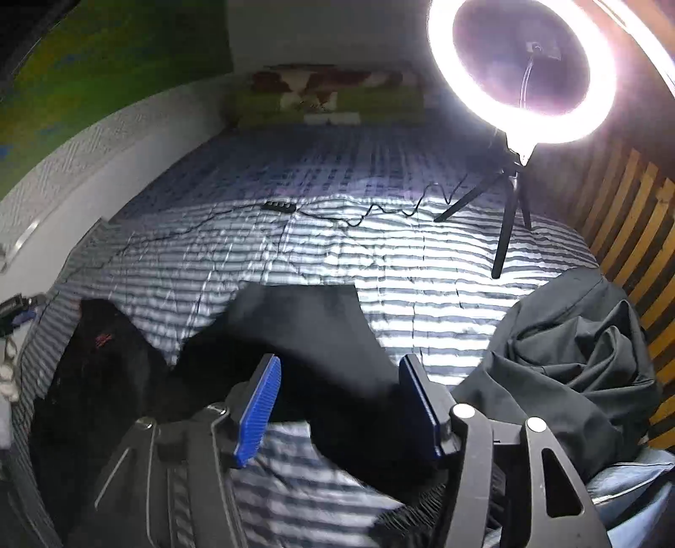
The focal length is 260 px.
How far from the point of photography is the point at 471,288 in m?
0.304

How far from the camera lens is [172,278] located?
0.367 metres

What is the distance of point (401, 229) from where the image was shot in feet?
1.278

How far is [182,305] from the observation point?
0.327 metres

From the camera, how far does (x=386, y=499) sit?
170 mm

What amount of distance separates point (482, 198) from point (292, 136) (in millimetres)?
706

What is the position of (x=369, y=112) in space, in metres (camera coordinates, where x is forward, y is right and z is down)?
(0.806, 0.114, -0.679)

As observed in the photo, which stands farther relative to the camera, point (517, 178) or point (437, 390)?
point (517, 178)

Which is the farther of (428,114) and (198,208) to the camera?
(428,114)

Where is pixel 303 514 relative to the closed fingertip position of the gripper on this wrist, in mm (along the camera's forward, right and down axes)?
(36, -33, 156)

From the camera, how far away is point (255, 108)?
2.823 feet

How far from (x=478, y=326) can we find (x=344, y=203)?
0.308m

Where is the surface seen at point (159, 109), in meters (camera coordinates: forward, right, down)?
(0.641, -0.702, -0.718)

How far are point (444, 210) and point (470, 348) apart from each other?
0.265 metres

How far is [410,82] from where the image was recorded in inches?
27.43

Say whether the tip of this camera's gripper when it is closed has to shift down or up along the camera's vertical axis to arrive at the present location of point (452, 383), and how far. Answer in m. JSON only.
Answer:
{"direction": "down", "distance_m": 0.053}

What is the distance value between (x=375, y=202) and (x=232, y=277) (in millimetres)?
274

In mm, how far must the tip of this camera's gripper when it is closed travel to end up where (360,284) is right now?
202

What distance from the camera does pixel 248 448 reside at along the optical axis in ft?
0.213

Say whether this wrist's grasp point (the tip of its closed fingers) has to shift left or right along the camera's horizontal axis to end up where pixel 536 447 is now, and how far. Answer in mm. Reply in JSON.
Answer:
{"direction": "right", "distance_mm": 53}

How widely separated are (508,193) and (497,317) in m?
0.182

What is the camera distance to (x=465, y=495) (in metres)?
0.039

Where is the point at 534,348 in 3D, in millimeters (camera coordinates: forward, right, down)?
(193, 184, 52)

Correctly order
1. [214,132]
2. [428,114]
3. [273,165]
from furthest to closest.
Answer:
[214,132] > [428,114] > [273,165]

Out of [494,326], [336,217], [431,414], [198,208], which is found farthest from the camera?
[198,208]

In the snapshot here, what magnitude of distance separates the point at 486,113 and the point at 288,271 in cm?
34.8

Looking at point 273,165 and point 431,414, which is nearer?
point 431,414
